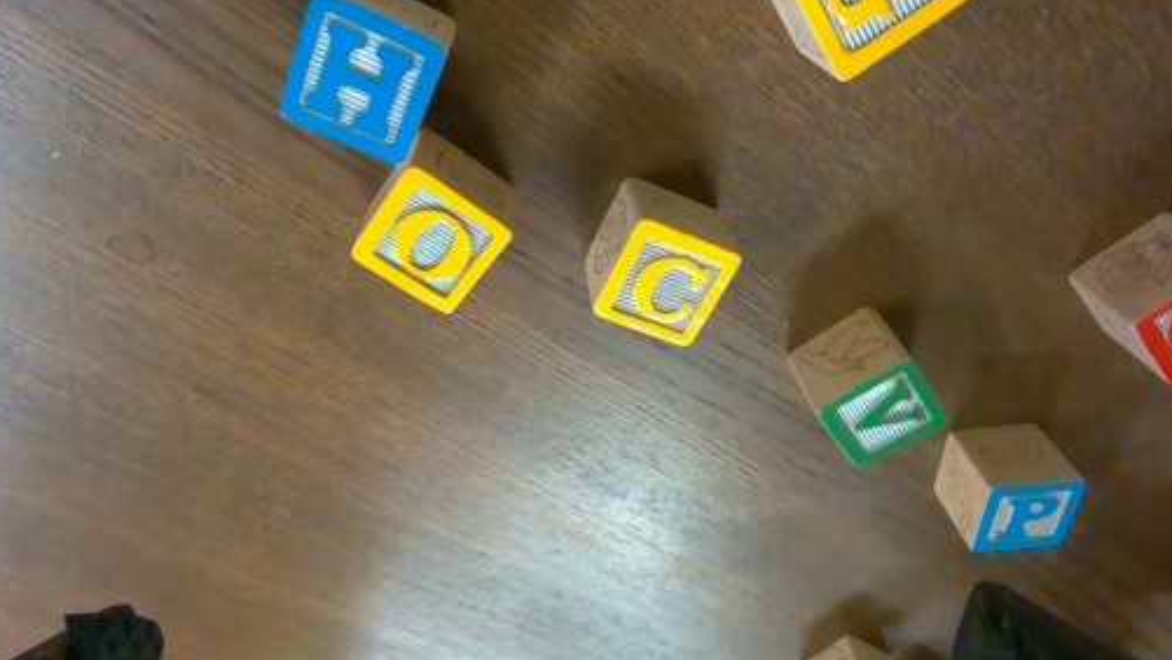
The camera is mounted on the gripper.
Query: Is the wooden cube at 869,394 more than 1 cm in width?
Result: Yes.
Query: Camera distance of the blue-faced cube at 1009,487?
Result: Looks like 24.2 cm.
